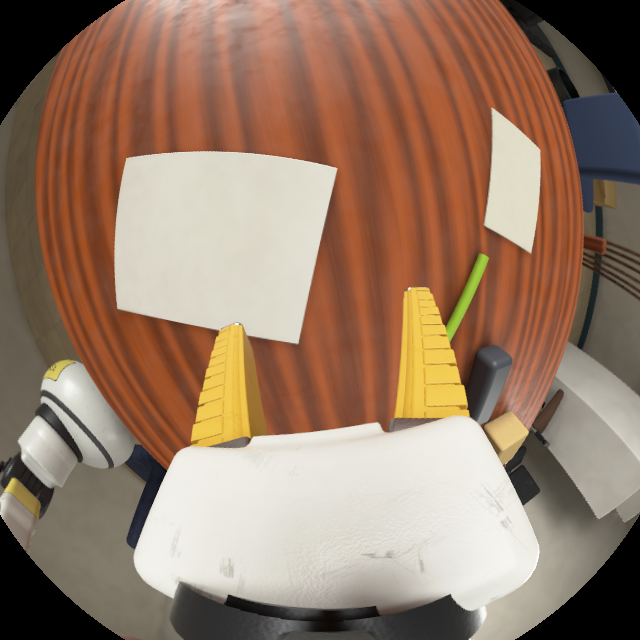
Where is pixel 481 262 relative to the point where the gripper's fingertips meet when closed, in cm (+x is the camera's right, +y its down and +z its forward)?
(20.3, -7.4, 6.3)

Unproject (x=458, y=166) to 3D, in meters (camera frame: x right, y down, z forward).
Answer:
(0.169, -0.187, 0.194)

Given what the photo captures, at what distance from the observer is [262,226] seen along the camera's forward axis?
0.685ft

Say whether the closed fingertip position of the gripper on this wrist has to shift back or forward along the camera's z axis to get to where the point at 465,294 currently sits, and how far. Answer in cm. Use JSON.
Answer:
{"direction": "forward", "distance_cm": 8.1}

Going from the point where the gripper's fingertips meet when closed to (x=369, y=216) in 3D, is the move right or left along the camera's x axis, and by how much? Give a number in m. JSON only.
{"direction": "right", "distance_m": 0.049}

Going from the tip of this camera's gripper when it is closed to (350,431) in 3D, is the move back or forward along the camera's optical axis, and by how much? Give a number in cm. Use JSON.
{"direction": "back", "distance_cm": 11.5}

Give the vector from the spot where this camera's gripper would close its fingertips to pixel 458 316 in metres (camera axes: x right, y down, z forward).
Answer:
(0.177, -0.006, 0.088)

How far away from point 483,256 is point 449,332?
0.365ft

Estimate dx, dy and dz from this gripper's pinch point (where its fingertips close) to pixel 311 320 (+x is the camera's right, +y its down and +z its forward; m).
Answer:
(-0.013, 0.000, 0.088)

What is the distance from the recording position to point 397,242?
0.752ft

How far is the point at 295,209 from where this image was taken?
20.5 centimetres

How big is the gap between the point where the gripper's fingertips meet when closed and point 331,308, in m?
0.086

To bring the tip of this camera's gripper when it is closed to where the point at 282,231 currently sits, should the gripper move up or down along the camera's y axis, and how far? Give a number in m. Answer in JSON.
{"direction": "up", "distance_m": 0.090}

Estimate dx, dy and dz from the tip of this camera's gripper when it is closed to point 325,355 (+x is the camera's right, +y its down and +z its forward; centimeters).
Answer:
(0.4, 4.3, 10.8)

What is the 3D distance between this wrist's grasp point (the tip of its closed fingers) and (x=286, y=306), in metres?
0.087

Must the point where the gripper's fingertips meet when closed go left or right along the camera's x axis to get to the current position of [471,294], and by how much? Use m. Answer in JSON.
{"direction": "right", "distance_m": 0.192}

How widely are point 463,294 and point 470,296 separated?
1.0 centimetres

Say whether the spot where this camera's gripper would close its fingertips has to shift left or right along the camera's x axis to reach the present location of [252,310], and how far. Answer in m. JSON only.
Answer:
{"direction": "left", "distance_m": 0.078}

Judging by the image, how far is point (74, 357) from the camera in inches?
39.83
